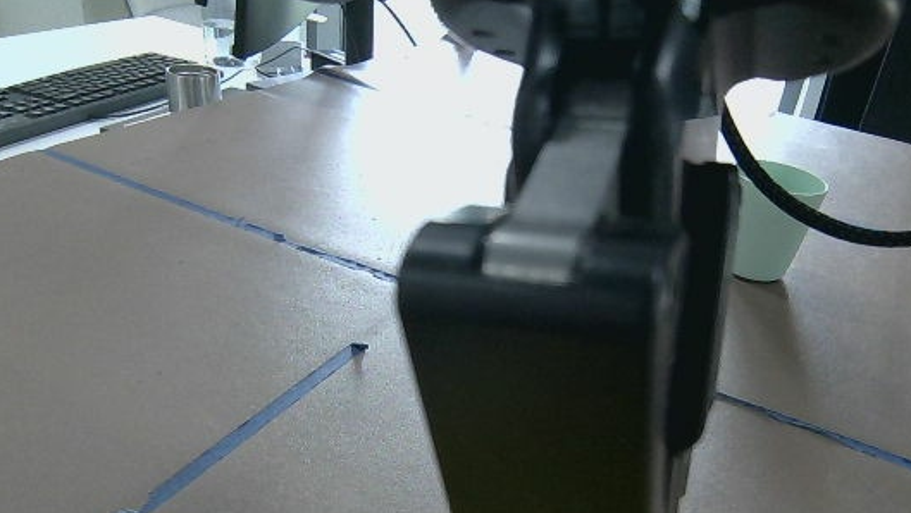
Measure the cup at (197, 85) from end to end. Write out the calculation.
True span ≈ 5.6 cm
Endpoints: (167, 88), (220, 83)
Span in the image = sqrt((220 - 167)^2 + (88 - 83)^2) = 53 px
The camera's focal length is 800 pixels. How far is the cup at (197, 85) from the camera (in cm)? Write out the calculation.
Depth = focal length * true span / span in the image = 800 * 5.6 / 53 = 84.5 cm
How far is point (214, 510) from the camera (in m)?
0.377
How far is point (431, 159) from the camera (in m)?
0.818
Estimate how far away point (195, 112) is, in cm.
84.5
